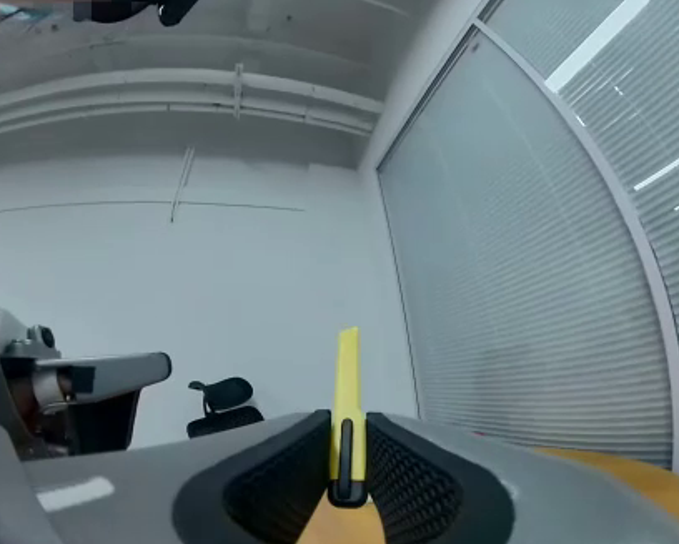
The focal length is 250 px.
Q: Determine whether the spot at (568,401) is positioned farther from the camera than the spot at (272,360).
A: nope
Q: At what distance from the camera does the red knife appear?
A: I can't find the red knife in this picture.
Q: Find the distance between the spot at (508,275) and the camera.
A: 0.734 m
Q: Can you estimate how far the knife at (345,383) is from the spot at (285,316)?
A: 1.283 m
